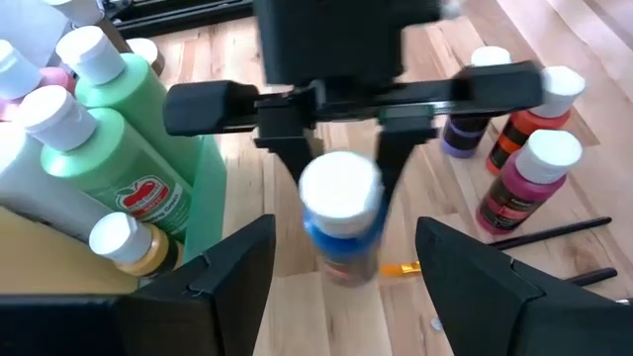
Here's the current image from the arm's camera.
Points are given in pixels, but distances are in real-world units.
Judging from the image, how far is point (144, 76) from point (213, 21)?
Going straight from point (144, 76) to point (213, 21) covers 12.0 inches.
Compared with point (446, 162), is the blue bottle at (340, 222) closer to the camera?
yes
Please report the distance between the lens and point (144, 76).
The distance from the camera to point (144, 76) is 8.0 inches.
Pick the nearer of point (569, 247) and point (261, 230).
Of point (261, 230) and point (569, 247), the one nearer the lens is point (261, 230).
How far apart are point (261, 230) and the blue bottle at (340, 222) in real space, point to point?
As the crow flies, point (261, 230) to the blue bottle at (340, 222) is 1.1 inches.
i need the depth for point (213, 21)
The distance between the lens and point (213, 21) is 18.1 inches.
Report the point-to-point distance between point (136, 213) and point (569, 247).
Point (569, 247) lies at a distance from point (136, 213) of about 12.4 inches.
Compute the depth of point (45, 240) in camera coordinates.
Relative to the camera, point (45, 240) sits at a depth of 7.6 inches.
